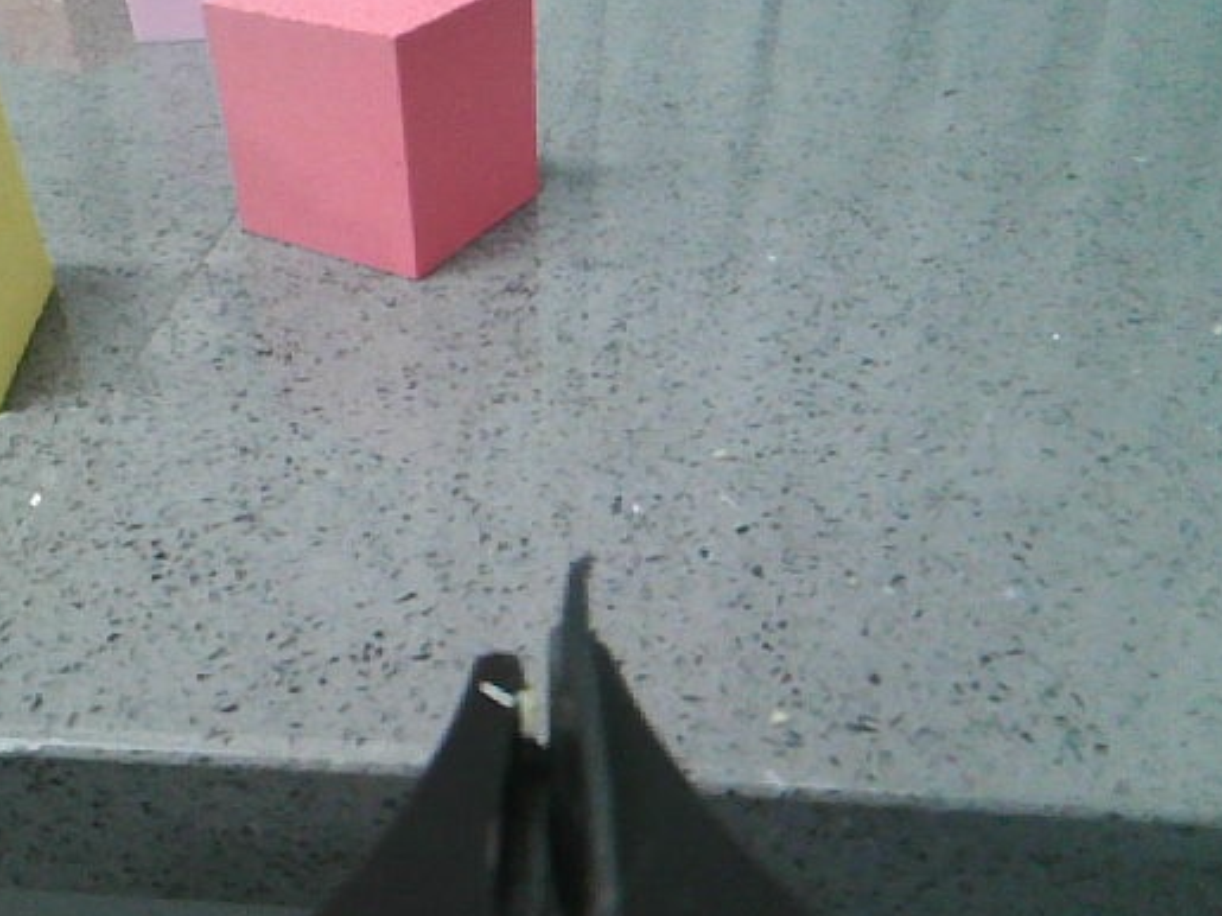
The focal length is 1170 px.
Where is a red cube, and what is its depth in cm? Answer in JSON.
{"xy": [376, 72], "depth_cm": 27.0}
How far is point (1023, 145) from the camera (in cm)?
35.6
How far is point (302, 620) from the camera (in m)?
0.199
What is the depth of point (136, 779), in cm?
18.0
